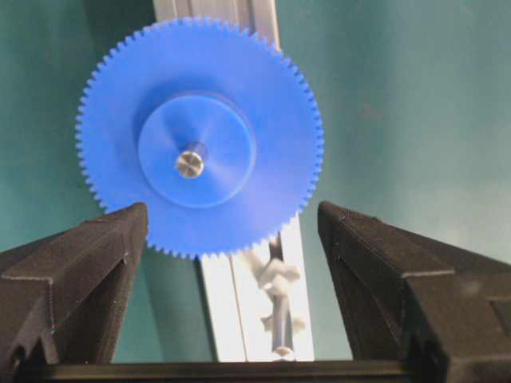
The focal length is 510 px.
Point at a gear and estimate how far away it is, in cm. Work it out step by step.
Position in the image: (240, 96)
Endpoints: (100, 62), (299, 211)
Size in the image = sqrt((299 - 100)**2 + (211 - 62)**2) = 249 px
Actual size ~ 11.7 cm
Distance from the camera = focal length * actual size / size in the image = 510 * 11.7 / 249 = 24.0 cm
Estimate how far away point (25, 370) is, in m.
0.087
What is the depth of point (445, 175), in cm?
29.7
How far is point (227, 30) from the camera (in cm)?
22.4
